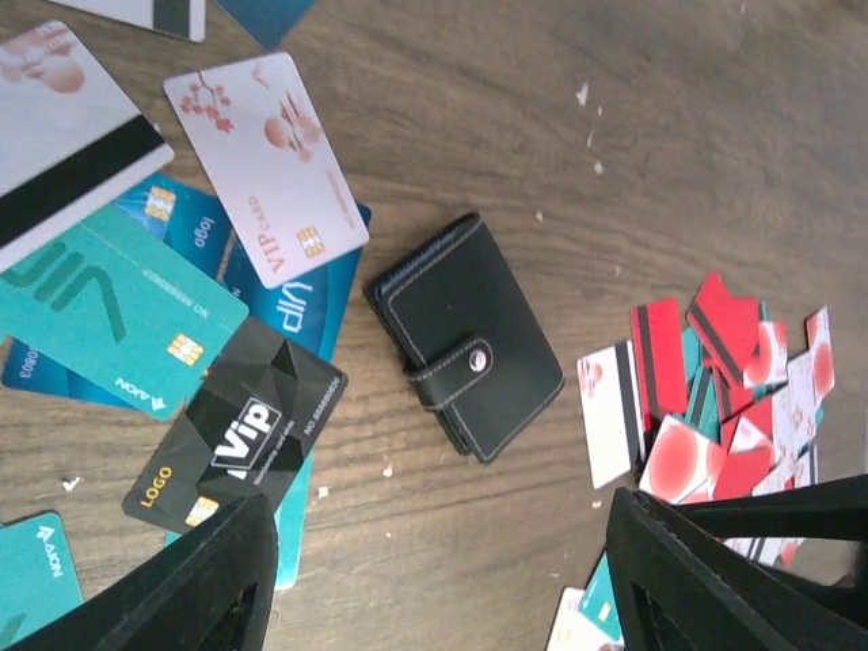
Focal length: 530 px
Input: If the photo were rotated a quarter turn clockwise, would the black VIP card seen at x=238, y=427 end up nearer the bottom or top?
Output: top
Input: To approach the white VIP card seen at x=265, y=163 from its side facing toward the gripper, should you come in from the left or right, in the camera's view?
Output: right
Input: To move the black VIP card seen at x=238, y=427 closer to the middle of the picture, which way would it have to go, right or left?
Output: right
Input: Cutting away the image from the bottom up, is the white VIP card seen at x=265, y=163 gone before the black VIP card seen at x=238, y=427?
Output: no
